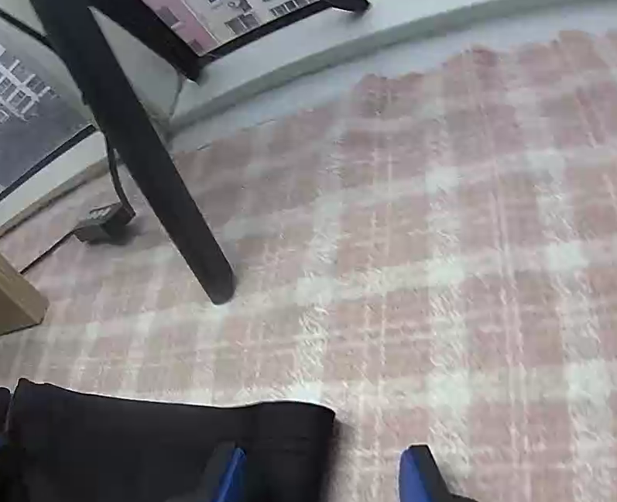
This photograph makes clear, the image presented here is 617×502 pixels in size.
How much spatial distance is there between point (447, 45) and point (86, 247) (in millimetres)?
246

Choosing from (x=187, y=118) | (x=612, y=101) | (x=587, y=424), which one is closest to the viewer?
(x=587, y=424)

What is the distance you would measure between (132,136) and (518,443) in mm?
151

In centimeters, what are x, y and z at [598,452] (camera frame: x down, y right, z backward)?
(4.7, 7.2, -9.4)

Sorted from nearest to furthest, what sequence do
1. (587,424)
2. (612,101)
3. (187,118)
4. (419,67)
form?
(587,424), (612,101), (419,67), (187,118)

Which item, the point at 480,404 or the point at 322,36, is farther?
the point at 322,36

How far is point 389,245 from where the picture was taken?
163mm

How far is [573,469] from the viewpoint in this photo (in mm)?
95

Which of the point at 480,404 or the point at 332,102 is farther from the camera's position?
the point at 332,102

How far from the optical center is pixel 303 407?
0.444 ft

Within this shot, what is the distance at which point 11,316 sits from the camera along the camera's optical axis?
27.8 cm

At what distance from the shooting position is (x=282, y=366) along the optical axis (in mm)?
158

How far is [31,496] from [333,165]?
0.219 metres

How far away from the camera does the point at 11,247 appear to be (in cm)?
38.8

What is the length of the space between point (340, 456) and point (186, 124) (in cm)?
23.7

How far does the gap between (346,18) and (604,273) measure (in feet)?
0.645

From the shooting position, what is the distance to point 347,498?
0.395ft

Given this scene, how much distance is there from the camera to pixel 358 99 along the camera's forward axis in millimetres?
222

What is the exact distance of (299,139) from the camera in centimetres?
22.6

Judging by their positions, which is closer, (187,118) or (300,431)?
(300,431)

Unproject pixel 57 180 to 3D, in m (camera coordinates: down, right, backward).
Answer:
(-0.067, -0.212, -0.366)

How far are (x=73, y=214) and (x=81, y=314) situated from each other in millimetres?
116

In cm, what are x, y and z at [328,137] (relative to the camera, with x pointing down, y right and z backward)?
(-5.3, 0.9, -21.6)
